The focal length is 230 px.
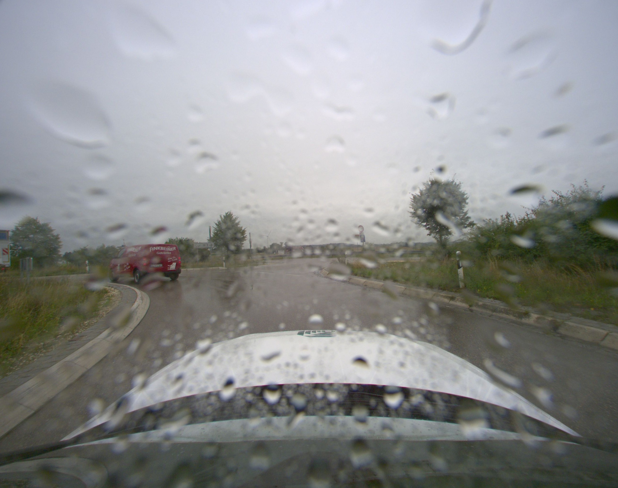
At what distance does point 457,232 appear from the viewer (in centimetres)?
1486

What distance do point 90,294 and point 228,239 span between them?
20744 millimetres

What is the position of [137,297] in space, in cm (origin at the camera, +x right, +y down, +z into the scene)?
(-523, 162, 687)

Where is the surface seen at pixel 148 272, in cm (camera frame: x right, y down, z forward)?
(-762, 138, 1066)

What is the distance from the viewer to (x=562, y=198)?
1062cm

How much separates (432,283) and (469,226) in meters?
6.92

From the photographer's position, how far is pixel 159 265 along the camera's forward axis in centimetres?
1111

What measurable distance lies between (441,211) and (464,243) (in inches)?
148

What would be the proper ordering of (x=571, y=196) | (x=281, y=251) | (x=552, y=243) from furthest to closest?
1. (x=281, y=251)
2. (x=571, y=196)
3. (x=552, y=243)

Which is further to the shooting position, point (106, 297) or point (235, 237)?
point (235, 237)

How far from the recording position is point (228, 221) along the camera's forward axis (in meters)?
28.0

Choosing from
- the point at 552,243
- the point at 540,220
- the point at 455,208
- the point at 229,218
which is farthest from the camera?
the point at 229,218

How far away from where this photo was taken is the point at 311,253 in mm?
39675

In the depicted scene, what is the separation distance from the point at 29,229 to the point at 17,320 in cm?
3134

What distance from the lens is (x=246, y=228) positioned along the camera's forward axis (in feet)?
96.4

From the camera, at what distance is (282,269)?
55.6ft

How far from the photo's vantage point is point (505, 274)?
6906mm

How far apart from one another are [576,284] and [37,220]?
41.7 metres

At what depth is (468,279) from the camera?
610cm

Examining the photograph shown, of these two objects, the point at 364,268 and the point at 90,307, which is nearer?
the point at 90,307

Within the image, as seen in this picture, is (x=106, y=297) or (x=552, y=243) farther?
(x=552, y=243)

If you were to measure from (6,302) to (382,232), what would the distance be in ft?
63.7

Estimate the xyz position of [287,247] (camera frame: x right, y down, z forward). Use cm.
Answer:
(-477, 96, 4259)
